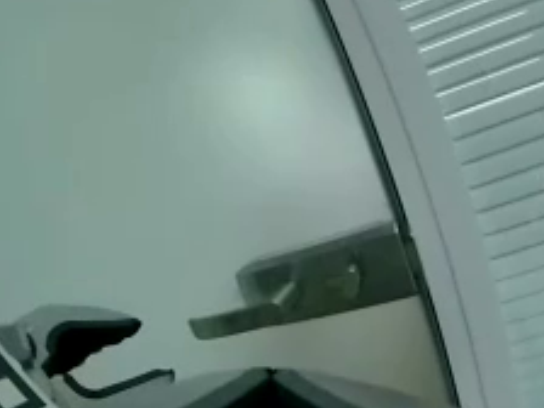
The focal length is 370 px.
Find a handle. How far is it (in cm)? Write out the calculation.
Location: (316, 282)
Opposite edges: (289, 250), (306, 319)
Size in pixels = sqrt((306 - 289)^2 + (319 - 250)^2) = 71 px
Actual size: about 6.9 cm
Depth = focal length * actual size / size in pixels = 370 * 6.9 / 71 = 36.0 cm
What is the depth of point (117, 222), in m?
0.434
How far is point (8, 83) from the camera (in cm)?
47.7
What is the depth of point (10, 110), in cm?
48.2
